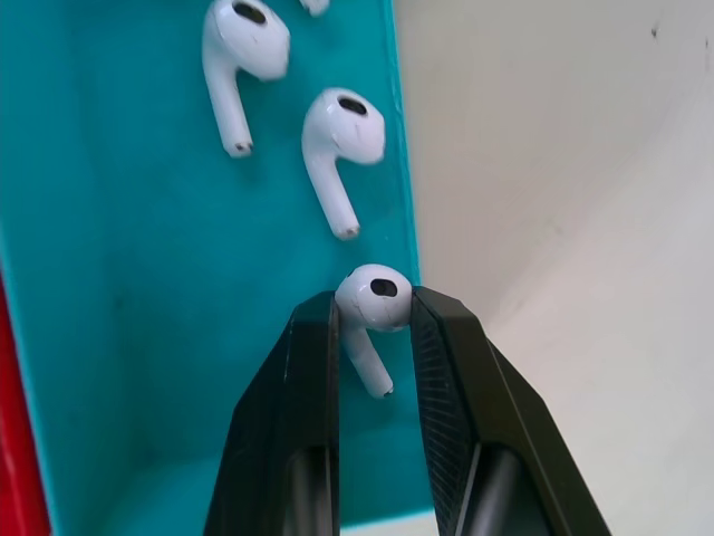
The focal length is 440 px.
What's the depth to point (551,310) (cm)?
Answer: about 12.9cm
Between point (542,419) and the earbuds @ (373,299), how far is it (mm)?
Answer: about 43mm
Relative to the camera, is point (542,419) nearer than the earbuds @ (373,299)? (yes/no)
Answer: yes
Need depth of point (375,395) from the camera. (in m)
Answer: about 0.107m
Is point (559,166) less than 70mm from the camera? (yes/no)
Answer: no
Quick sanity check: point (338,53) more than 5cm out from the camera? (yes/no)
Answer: yes
